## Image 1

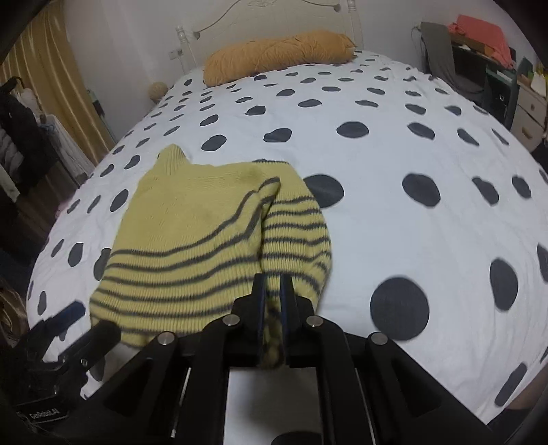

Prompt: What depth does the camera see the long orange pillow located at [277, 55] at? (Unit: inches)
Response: approx. 31.3 in

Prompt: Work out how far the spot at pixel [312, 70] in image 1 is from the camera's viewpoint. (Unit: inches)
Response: approx. 28.7 in

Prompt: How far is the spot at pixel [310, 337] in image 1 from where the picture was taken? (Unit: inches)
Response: approx. 3.0 in

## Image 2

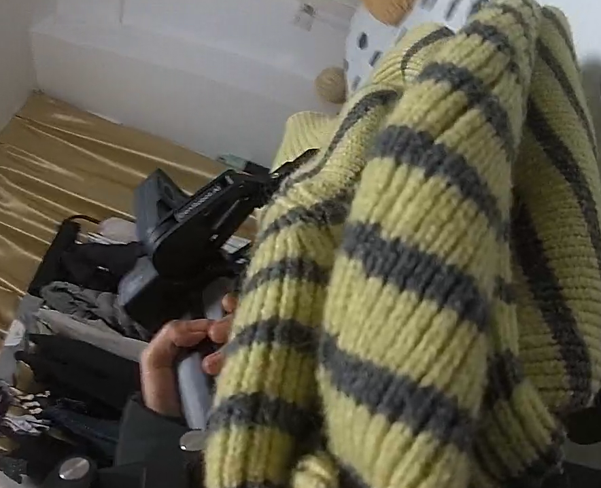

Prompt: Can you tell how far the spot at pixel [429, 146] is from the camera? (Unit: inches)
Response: approx. 2.3 in

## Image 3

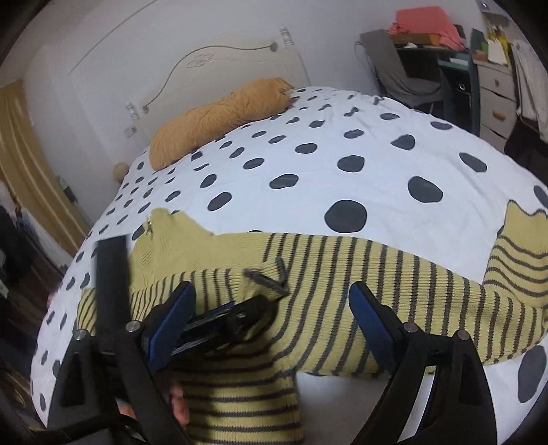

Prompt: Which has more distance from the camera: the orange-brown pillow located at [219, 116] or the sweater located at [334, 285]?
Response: the orange-brown pillow

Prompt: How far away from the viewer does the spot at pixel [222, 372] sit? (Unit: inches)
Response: approx. 6.6 in

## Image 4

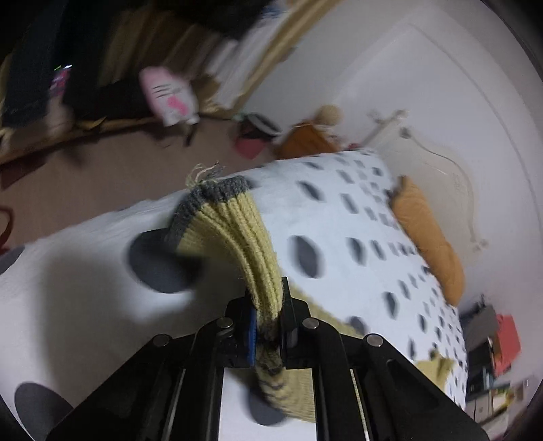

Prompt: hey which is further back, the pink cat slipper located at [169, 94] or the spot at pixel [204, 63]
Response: the spot at pixel [204, 63]

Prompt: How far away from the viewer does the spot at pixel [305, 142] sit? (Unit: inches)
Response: approx. 56.3 in

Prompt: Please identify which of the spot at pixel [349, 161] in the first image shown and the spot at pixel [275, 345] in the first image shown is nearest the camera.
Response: the spot at pixel [275, 345] in the first image shown

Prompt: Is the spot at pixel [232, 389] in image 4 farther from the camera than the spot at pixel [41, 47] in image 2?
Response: no

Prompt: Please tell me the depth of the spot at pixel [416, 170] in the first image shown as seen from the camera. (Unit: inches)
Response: approx. 9.8 in

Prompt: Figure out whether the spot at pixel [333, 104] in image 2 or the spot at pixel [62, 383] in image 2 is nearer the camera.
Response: the spot at pixel [62, 383] in image 2

